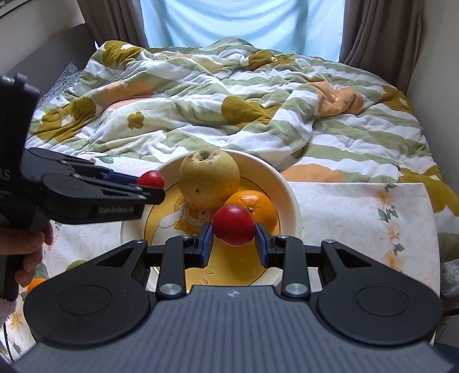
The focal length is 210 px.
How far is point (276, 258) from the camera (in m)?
0.095
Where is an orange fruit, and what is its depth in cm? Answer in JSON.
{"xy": [262, 209], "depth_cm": 19.9}
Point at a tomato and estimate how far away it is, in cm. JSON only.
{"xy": [233, 224], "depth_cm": 13.2}
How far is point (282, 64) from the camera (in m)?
0.823
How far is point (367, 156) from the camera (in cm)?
50.5
